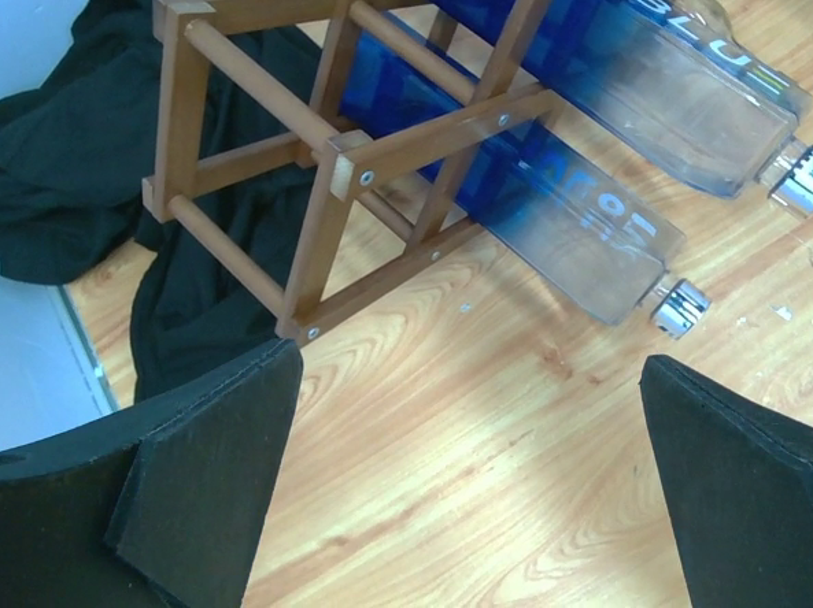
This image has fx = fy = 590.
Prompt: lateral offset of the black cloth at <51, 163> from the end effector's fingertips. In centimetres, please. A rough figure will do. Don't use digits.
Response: thirty-two centimetres to the left

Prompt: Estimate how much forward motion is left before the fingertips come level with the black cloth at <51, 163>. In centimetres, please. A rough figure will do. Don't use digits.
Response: twenty-six centimetres

